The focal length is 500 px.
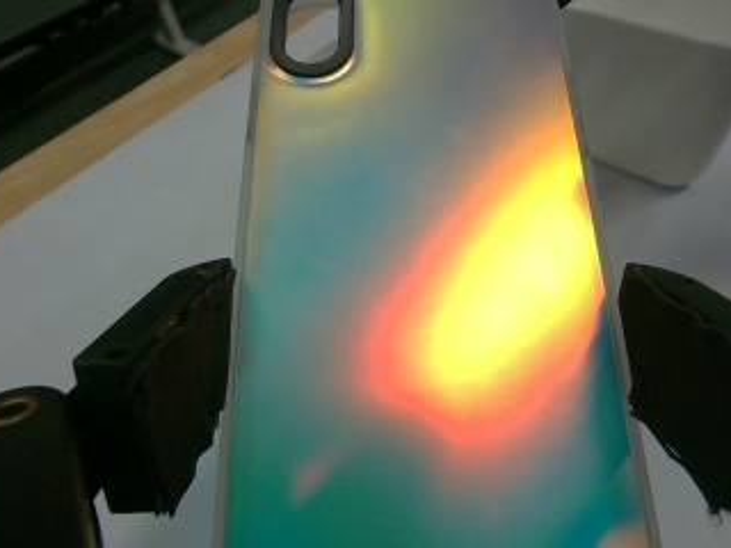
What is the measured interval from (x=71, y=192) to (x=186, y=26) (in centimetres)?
179.0

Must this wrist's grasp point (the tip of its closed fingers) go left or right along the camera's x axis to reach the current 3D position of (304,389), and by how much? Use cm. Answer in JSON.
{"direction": "left", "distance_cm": 2.3}

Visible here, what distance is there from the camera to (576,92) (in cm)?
28.3

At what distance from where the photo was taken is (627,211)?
289mm

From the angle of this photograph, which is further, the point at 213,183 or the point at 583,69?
the point at 213,183

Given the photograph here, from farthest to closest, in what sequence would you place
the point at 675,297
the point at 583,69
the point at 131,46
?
the point at 131,46 > the point at 583,69 > the point at 675,297

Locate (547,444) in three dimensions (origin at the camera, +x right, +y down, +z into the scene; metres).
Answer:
(0.030, 0.028, 0.080)

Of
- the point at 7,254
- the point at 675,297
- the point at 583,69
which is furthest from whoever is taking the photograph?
the point at 7,254

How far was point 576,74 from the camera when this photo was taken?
0.901ft

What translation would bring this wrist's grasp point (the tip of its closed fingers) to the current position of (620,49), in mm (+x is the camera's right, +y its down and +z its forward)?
(118, -123, 137)

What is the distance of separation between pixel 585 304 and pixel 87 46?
7.257 feet

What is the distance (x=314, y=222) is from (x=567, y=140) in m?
0.052

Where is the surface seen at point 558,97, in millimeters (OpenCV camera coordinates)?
(39, -36, 99)

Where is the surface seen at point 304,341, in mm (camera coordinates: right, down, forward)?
(-10, 12, 86)

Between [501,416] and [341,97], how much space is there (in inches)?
2.60

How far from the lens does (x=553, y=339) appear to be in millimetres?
84

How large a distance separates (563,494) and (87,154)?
1.482 feet

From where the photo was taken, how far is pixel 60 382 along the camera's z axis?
26.6cm

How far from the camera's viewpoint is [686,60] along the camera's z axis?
0.763 feet

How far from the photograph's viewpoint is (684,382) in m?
0.072

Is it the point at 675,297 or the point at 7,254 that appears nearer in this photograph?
the point at 675,297

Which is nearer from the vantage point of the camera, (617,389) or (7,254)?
(617,389)

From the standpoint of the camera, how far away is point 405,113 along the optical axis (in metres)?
0.096

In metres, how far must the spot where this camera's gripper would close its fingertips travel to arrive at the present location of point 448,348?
0.029

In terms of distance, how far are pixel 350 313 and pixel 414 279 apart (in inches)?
0.50

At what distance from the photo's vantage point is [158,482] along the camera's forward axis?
7.0 cm

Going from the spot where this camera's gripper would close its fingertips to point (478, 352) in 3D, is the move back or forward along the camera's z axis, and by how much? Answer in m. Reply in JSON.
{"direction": "back", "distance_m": 0.029}
